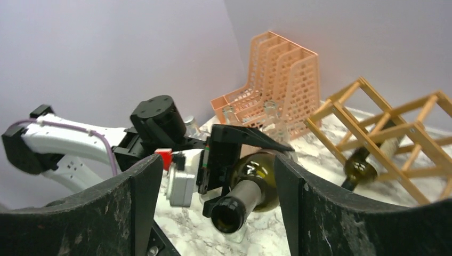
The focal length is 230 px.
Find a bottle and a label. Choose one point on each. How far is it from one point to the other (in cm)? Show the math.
Bottle: pixel (251, 197), depth ≈ 22.1 cm
Label: pixel (389, 146), depth ≈ 55.0 cm
Difference across the image ≈ 36.7 cm
Depth difference = 55.0 − 22.1 = 32.9 cm
Total distance = √(difference across the image² + depth difference²) = √(36.7² + 32.9²) = 49.3 cm
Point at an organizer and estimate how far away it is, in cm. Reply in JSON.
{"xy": [283, 66], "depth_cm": 73.1}
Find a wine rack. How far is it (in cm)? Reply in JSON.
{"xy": [411, 129], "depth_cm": 42.1}
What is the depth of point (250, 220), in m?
0.628
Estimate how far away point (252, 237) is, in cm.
59.0
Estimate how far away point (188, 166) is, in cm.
26.4
